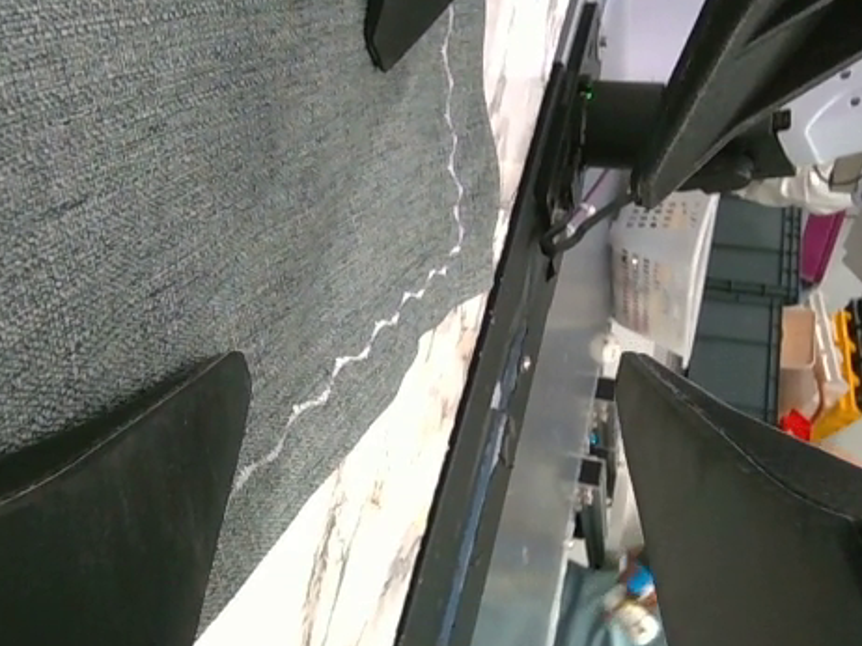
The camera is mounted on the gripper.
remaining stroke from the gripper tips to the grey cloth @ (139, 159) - 13 mm.
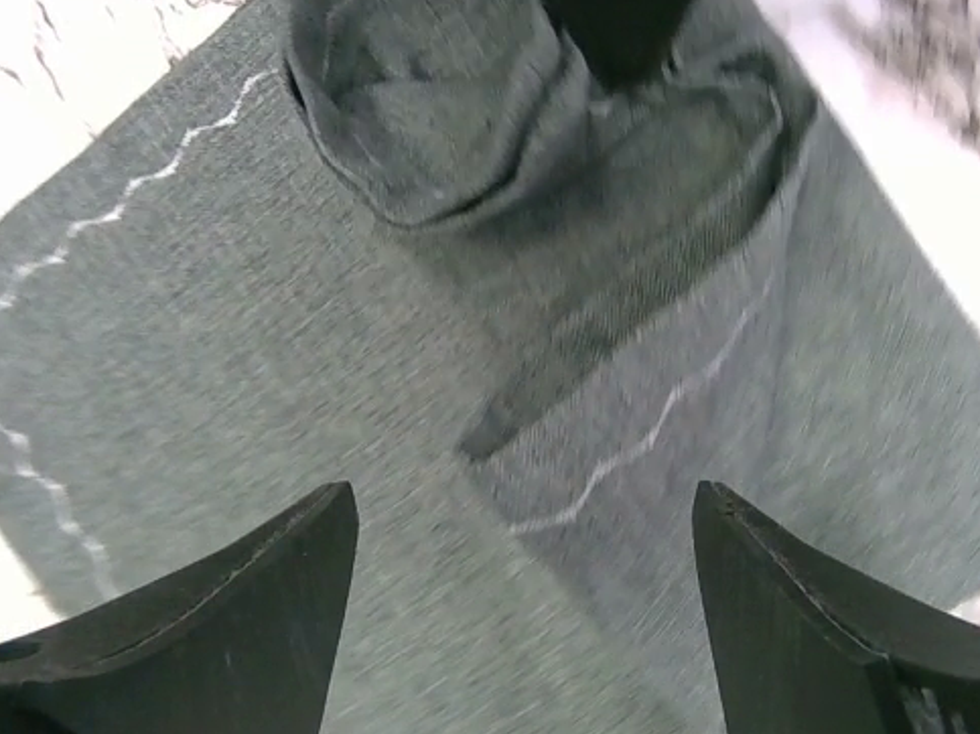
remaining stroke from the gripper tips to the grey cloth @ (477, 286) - 82 mm.
